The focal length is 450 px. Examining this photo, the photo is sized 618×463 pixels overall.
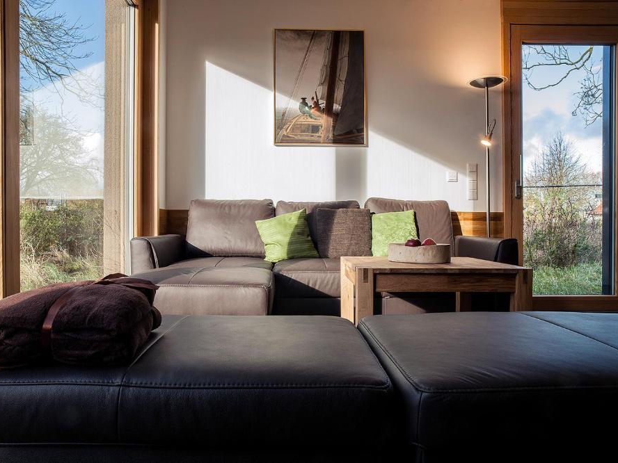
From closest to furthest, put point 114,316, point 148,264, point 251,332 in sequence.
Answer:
point 114,316 < point 251,332 < point 148,264

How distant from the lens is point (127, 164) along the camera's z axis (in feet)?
11.1

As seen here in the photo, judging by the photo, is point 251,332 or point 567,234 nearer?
point 251,332

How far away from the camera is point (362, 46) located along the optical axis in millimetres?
3881

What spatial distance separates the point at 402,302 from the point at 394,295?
6cm

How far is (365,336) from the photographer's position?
4.42 feet

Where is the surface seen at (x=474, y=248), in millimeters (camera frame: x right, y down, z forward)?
(1109, 114, 3058)

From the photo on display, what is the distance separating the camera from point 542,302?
3.95 metres

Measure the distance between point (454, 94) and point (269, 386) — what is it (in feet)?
12.1

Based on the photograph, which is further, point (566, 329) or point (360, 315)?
point (360, 315)

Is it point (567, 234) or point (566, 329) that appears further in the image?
point (567, 234)

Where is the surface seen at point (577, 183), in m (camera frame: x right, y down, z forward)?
(2.33, -0.41, 4.00)

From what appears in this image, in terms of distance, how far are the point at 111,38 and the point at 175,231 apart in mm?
1547

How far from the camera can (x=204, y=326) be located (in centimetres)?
125

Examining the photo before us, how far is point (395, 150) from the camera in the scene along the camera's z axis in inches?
154

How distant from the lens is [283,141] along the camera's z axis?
12.7 ft

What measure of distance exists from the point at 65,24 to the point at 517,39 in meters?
3.54

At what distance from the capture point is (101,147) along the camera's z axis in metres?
2.90

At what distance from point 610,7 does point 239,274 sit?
394 centimetres

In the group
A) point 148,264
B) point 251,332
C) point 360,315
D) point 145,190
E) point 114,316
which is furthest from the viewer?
point 145,190

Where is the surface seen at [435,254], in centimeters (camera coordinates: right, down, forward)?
(61, 11, 220)

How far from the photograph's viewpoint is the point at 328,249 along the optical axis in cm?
331

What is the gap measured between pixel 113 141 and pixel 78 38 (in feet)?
2.46
